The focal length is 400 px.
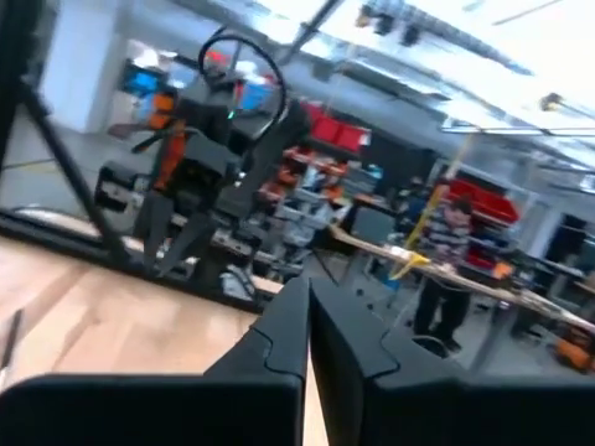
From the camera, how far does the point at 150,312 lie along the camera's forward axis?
0.52 metres

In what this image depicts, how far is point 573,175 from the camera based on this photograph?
4.83 metres

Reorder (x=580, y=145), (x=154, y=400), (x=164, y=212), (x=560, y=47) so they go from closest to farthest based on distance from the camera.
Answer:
(x=154, y=400) < (x=164, y=212) < (x=560, y=47) < (x=580, y=145)

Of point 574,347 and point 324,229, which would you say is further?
point 574,347

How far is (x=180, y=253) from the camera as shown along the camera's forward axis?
1.268 ft

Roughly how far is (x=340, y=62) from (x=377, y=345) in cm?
469.5

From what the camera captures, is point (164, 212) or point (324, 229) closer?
point (164, 212)

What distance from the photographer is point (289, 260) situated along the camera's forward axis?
89.71 inches

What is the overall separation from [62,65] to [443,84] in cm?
420.9

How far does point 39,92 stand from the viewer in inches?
20.93

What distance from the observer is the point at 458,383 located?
0.124 feet

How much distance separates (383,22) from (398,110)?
925 millimetres

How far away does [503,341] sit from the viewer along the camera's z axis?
9.294 ft

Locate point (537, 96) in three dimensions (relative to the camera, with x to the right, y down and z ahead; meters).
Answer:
(2.539, -1.351, 4.472)

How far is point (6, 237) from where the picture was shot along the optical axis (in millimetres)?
558

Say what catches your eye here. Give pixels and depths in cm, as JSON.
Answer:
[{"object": "table", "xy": [176, 332], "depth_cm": 50.7}]

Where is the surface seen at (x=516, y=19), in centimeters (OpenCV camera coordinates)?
(193.9, -181.7, 372.9)

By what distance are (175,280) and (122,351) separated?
0.659 feet
